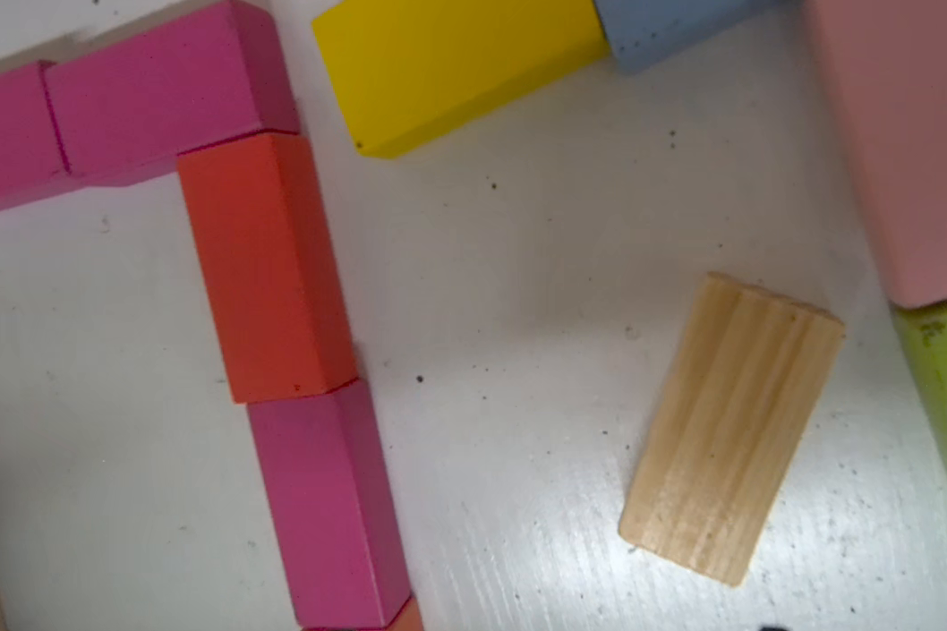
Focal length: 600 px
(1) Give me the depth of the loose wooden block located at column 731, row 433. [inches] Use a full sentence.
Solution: In camera coordinates, the loose wooden block located at column 731, row 433 has a depth of 5.2in.
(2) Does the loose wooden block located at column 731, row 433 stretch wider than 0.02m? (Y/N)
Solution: Y.
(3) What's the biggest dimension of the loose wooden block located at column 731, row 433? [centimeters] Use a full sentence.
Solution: Judging from the image, the loose wooden block located at column 731, row 433 is about 6.1cm long.
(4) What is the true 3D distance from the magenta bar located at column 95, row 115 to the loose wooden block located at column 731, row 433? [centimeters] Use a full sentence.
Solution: The straight-line distance between the magenta bar located at column 95, row 115 and the loose wooden block located at column 731, row 433 is 17.4cm.
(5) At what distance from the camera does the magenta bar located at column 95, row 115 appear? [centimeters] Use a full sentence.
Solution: Looking through the camera, the magenta bar located at column 95, row 115 is about 15.5cm away.
